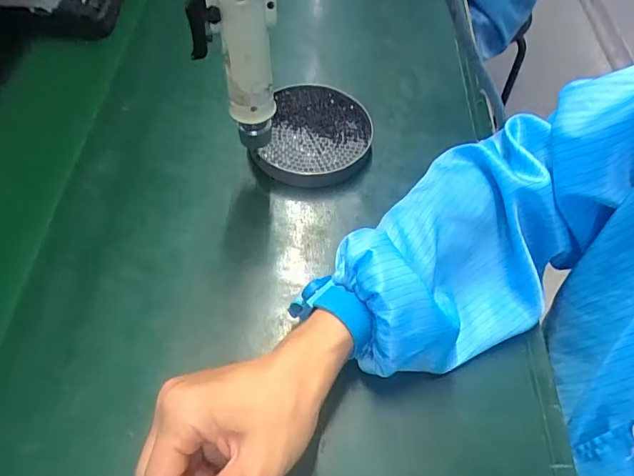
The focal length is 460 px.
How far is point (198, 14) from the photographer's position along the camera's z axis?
0.915ft

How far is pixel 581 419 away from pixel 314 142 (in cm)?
29.5

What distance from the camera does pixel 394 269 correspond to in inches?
10.35

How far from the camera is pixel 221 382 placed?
0.237 meters

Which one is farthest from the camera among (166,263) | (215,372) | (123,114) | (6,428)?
(123,114)

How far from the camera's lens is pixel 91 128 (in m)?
0.438

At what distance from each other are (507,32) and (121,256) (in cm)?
82.4

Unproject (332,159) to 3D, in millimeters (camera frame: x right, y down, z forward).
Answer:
(14, -71, 413)

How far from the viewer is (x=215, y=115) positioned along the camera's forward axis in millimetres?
444

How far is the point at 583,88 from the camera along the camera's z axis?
29.1 cm

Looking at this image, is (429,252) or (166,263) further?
(166,263)

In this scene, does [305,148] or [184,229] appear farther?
[305,148]

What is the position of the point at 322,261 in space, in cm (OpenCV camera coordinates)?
(0.4, 1.9, 36.6)

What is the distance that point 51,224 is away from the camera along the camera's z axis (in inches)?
14.97

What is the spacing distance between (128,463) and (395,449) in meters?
0.169

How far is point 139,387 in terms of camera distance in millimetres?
311

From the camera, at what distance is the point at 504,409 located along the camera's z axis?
0.312 metres

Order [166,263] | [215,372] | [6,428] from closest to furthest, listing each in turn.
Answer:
1. [215,372]
2. [6,428]
3. [166,263]

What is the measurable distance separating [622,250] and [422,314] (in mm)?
141

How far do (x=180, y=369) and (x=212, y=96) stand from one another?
0.874ft

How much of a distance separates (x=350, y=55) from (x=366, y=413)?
1.288ft

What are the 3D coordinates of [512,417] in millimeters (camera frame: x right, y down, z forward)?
(131, 120, 309)

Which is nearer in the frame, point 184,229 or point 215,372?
point 215,372
